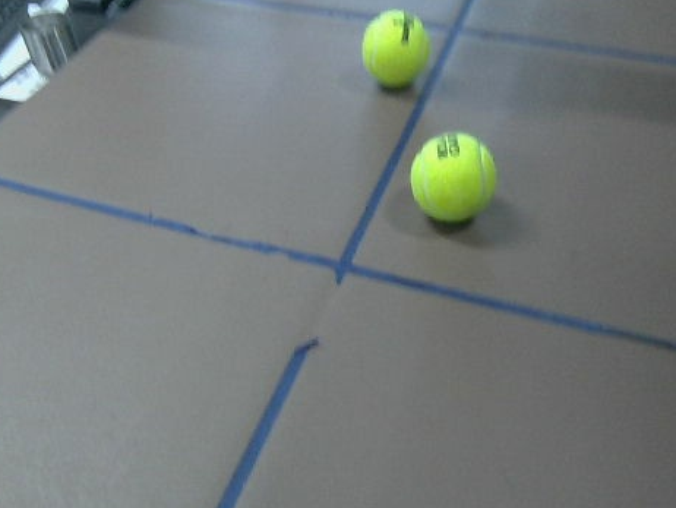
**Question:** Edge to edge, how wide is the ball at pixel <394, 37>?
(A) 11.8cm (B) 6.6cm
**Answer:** (B) 6.6cm

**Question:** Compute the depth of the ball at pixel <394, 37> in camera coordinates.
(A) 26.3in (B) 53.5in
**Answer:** (A) 26.3in

